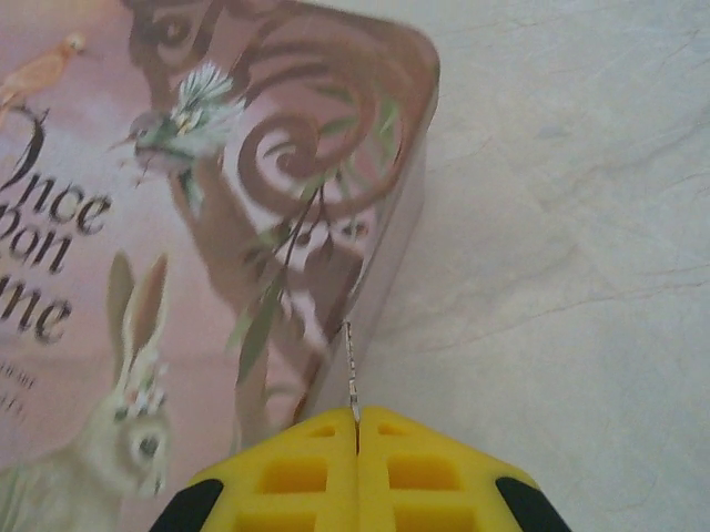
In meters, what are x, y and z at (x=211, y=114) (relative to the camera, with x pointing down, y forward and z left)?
(-0.039, 0.112, 0.036)

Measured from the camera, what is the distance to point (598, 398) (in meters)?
0.16

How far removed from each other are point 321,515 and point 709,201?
0.653 ft

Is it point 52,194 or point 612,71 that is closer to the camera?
point 52,194

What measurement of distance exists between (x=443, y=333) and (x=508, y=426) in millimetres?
42

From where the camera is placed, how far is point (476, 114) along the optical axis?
19.9cm

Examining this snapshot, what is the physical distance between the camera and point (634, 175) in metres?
0.18

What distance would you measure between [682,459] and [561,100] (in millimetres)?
151

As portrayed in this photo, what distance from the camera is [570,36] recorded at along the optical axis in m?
0.20

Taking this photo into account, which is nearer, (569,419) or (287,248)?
(287,248)

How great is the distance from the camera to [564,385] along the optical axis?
16.5cm

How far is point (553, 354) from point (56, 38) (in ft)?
0.65

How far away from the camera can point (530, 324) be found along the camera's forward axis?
17.2 cm

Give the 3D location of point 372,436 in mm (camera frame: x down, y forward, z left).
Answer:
(30, 77, -4)

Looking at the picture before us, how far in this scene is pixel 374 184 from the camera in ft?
0.34

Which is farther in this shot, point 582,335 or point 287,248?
point 582,335

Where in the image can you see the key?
[353, 371]

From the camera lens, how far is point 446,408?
16.9cm
